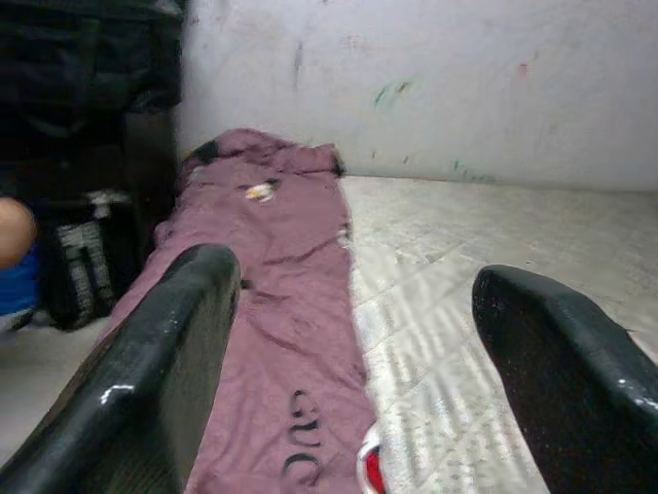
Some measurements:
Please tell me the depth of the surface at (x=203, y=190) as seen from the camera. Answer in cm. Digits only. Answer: 114.1
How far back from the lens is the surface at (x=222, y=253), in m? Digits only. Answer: 0.097
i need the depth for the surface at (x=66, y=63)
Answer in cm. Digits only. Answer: 90.5
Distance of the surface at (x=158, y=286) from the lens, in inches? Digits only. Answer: 3.0
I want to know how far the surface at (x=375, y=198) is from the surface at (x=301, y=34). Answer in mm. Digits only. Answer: 552
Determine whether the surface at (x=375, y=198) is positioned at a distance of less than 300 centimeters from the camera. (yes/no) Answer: yes
